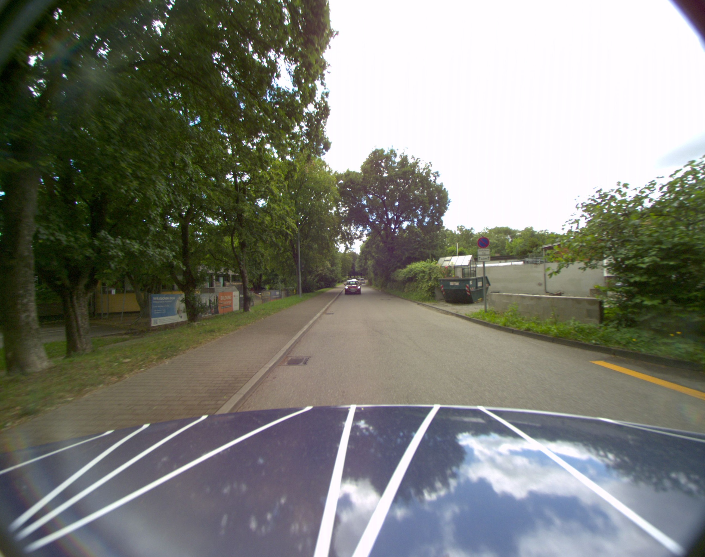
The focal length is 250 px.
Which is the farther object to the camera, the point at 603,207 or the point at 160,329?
the point at 160,329

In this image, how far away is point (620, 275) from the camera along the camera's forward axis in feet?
16.9

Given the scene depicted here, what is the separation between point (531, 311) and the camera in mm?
7328

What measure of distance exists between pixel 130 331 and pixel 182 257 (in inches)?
284

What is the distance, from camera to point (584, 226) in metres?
5.98

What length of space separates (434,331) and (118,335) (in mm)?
14745

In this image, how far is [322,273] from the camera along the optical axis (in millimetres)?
43628

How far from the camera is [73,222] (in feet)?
16.1

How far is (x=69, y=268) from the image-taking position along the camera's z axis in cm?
498

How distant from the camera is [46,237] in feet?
13.4

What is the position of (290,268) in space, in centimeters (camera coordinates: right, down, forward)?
(-749, -153, 2943)

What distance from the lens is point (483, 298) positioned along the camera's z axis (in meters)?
15.1

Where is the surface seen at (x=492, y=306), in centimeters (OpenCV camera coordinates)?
(516, 95, 922)

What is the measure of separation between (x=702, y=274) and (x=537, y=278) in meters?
12.6

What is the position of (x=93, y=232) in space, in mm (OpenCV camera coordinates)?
(-5903, -1093, 5609)

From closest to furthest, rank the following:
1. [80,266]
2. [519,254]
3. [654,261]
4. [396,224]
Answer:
[654,261] < [80,266] < [519,254] < [396,224]

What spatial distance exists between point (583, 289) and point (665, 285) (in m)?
12.1

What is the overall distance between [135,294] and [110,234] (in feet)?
38.9

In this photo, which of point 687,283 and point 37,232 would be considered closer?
point 37,232

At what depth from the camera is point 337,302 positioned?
1888 cm

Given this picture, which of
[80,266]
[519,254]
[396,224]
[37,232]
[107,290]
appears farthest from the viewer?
[396,224]

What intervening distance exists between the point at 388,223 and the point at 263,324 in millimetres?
28688

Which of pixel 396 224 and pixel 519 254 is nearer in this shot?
pixel 519 254
